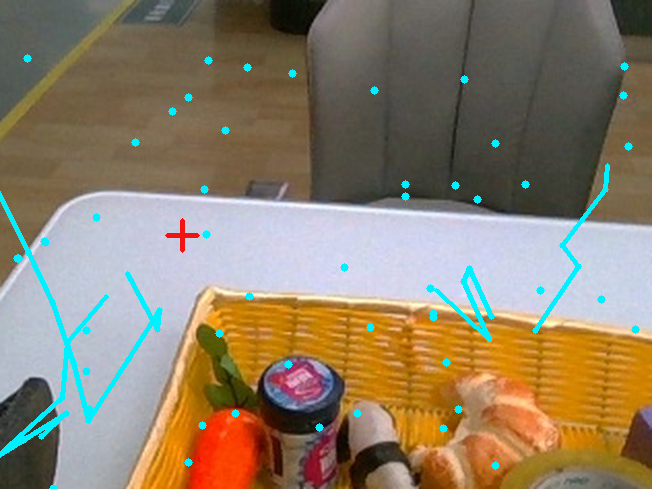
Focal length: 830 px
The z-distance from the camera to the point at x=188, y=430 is 19.6 inches.
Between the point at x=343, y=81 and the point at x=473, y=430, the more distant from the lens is the point at x=343, y=81.
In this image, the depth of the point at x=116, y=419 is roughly 22.8 inches.
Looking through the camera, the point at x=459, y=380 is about 21.9 inches away.
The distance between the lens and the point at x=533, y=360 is 22.3 inches.
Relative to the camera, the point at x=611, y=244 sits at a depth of 31.5 inches.
